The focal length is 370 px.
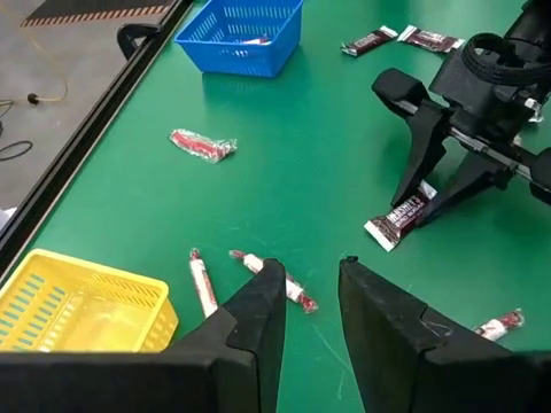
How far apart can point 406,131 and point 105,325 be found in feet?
1.12

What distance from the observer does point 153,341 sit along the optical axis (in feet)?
0.91

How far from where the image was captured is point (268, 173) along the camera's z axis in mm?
390

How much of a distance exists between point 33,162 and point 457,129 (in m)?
2.27

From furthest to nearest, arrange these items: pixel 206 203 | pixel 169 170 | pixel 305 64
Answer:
pixel 305 64
pixel 169 170
pixel 206 203

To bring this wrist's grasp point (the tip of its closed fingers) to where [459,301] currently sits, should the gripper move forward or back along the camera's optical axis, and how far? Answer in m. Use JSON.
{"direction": "forward", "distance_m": 0.162}

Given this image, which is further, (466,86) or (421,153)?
(421,153)

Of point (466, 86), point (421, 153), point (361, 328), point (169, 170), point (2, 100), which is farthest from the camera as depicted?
point (2, 100)

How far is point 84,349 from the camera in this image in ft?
1.04

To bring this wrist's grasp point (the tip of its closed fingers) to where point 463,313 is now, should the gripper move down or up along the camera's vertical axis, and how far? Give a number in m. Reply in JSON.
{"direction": "down", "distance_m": 0.058}

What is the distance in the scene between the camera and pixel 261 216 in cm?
35.8

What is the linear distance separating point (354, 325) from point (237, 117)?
15.63 inches

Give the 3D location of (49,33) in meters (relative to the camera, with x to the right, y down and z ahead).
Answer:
(-1.785, -1.367, 2.948)

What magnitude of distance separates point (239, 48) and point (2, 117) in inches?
101.30

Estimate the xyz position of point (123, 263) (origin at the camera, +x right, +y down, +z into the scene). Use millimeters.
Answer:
(-148, 56, 363)

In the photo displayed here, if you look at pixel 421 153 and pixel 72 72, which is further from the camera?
pixel 72 72

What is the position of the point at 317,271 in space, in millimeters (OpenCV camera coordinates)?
(35, 54, 310)

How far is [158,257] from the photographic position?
0.36 meters

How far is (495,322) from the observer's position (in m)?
0.25

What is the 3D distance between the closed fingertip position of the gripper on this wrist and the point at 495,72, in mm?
200

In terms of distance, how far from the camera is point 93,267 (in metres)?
0.29

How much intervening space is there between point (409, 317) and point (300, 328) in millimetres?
228

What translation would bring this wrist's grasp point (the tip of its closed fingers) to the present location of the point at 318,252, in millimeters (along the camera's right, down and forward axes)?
(26, 20, 211)

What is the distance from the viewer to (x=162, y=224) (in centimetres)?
38.1

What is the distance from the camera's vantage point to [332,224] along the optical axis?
335mm

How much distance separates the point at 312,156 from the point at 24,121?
2508mm
